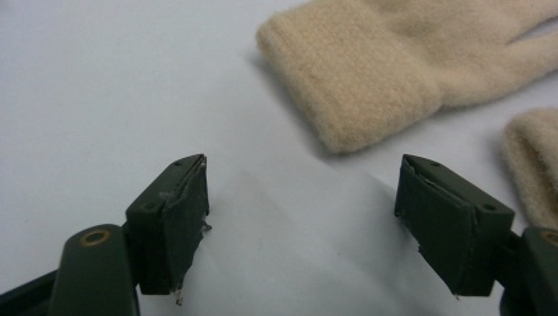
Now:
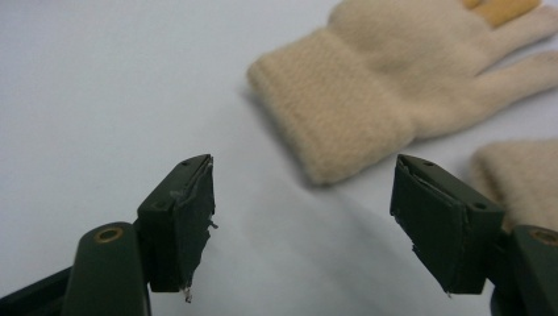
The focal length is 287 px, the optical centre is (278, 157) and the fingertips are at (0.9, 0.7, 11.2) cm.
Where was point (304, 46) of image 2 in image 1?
[321, 6]
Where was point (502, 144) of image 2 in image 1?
[542, 111]
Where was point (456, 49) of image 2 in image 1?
[486, 13]
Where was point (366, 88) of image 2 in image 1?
[389, 51]
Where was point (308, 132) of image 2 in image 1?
[325, 94]
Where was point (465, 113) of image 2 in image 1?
[497, 81]
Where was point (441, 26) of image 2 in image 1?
out of view
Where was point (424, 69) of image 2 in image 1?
[452, 32]
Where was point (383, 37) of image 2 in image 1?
out of view
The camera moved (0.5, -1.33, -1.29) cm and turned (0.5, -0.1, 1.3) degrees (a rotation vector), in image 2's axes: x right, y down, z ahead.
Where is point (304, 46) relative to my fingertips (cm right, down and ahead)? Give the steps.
In image 1: (321, 6)
Lens distortion: small
Corrected for the turn = (321, 6) rotated by (-0.5, 0.1, -1.3) degrees = (318, 8)
Parallax in y = 8 - 46 = -38 px
Pixels from centre = 8 - 157 = -149 px
Depth = (focal length * move down - pixels from centre * move ahead) / parallax = (287 * (-1.33) - (-149) * (-1.29)) / (-38) = (-381.71 - 192.21) / (-38) = -573.92 / (-38) = 15.1 cm
Right of the camera = (x - centre x) * depth / focal length = (304 - 278) * 15.1 / 287 = 1.4 cm
Down from the camera = (y - centre y) * depth / focal length = (46 - 157) * 15.1 / 287 = -5.8 cm
From the fingertips = (right, down, depth) - fingertips = (1.4, -5.8, 15.1) - (0.9, 0.7, 11.2) = (0.5, -6.5, 3.9) cm
Between the fingers? no
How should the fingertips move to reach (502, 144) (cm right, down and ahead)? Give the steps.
In image 1: (542, 111)
Lens distortion: small
Corrected for the turn = (542, 111) rotated by (-0.5, 0.1, -1.3) degrees = (541, 108)
Parallax in x = 541 - 502 = 39 px
Pixels from centre = 541 - 278 = 263 px
Depth = (focal length * move right - pixels from centre * move ahead) / parallax = (287 * 0.5 - 263 * (-1.29)) / 39 = (143.5 - (-339.27)) / 39 = 482.77 / 39 = 12.4 cm
Right of the camera = (x - centre x) * depth / focal length = (502 - 278) * 12.4 / 287 = 9.7 cm
Down from the camera = (y - centre y) * depth / focal length = (144 - 157) * 12.4 / 287 = -0.6 cm
From the fingertips = (right, down, depth) - fingertips = (9.7, -0.6, 12.4) - (0.9, 0.7, 11.2) = (8.8, -1.3, 1.2) cm
Between the fingers? no
